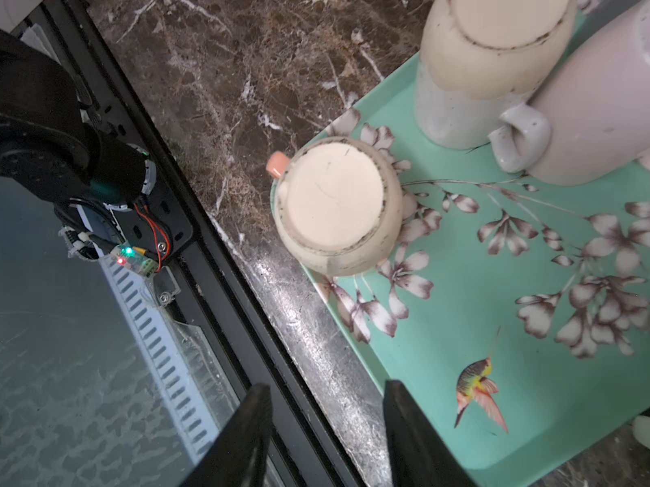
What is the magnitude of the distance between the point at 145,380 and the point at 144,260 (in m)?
0.11

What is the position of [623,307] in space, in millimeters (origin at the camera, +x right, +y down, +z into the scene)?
(229, 46, 208)

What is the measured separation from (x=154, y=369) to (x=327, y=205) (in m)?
0.25

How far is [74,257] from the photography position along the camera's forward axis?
31.5 cm

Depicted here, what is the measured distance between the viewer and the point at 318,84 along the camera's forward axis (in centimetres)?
28.4

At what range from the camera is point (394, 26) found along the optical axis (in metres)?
0.28

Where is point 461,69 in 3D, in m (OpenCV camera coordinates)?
(0.084, -0.100, 0.167)

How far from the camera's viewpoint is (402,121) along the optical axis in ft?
0.85

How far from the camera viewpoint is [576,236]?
0.719 ft

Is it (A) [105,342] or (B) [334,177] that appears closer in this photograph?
(B) [334,177]

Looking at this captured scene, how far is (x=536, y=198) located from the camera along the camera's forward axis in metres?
0.23

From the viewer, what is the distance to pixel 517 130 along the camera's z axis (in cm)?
20.0

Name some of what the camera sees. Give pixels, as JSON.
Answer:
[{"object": "orange handle", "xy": [278, 166]}]

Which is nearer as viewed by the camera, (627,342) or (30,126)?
(30,126)

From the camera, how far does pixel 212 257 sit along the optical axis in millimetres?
290

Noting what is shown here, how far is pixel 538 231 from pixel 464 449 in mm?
176

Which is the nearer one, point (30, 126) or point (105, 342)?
point (30, 126)

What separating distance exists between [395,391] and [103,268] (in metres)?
0.35
